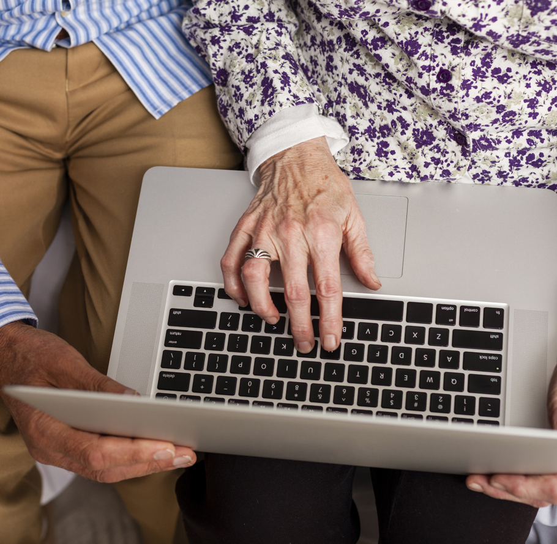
**How long is the laptop keyboard from one end to the other?**
0.27m

**Am I right that the speaker grille at (529, 368) is wider than 0.01m?**
yes

**How far off is the speaker grille at (529, 368) from whoever took this picture?**
0.57m

